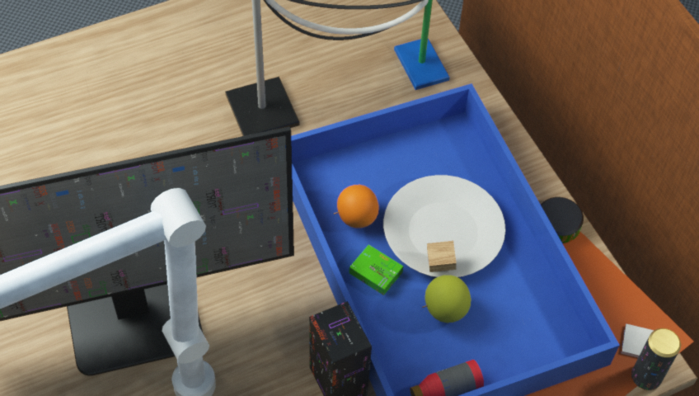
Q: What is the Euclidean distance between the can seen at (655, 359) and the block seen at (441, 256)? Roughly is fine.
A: 0.4 m.
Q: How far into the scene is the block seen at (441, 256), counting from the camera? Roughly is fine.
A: 2.1 m.
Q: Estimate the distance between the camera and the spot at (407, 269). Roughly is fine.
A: 2.2 m.
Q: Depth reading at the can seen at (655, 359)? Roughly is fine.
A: 1.9 m.
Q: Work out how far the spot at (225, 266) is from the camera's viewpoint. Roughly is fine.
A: 2.0 m.
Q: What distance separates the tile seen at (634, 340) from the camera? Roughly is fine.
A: 2.1 m.
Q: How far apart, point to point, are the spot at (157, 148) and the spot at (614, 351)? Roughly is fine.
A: 0.9 m.
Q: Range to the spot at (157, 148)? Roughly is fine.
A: 2.3 m.
